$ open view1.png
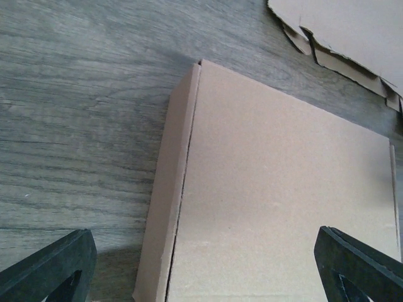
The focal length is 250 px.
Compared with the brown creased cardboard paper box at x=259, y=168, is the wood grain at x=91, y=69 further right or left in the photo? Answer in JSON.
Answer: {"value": "left"}
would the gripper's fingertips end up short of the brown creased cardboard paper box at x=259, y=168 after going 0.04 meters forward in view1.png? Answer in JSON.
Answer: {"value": true}
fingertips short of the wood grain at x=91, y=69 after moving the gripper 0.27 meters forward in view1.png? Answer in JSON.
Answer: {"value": false}
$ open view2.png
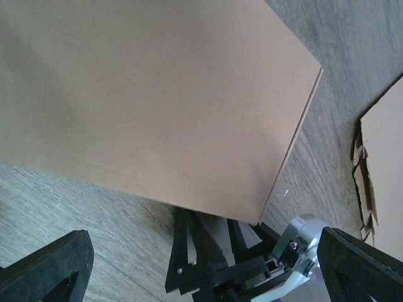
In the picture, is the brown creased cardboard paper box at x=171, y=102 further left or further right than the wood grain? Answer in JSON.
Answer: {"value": "left"}
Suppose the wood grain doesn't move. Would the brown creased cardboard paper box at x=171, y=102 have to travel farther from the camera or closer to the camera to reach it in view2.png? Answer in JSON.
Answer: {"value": "farther"}
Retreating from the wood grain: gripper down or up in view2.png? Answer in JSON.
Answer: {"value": "down"}
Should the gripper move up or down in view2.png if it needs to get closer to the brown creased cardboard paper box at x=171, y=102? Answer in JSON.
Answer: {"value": "up"}
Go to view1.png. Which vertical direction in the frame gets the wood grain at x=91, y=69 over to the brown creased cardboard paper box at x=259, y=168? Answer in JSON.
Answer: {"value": "down"}
